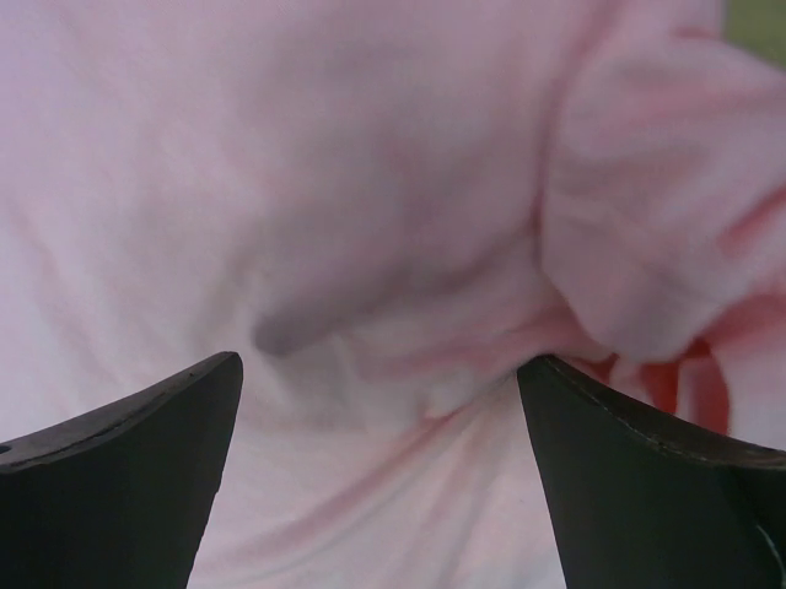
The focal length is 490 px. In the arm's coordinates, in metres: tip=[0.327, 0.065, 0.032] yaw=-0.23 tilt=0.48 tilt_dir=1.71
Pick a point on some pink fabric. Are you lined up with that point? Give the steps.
Pink fabric: pixel (388, 199)
Where the gripper would land: (382, 350)
Gap right in the image ≈ 0.003 m
Gap up in the image ≈ 0.049 m
Image right, in the arm's axes = (cos(yaw), sin(yaw)) = (cos(-0.23), sin(-0.23)) = (0.974, -0.228)
Image up, in the arm's axes = (-sin(yaw), cos(yaw)) = (0.228, 0.974)
Move = gap right × image right + gap up × image up = 0.003 × (0.974, -0.228) + 0.049 × (0.228, 0.974) = (0.014, 0.047) m
Goal = tip + move = (0.327, 0.065) + (0.014, 0.047) = (0.341, 0.112) m
Distance to move = √(0.014² + 0.047²) = 0.049 m
Lined up (within 0.02 m)? 0.049 ≥ 0.02, so no
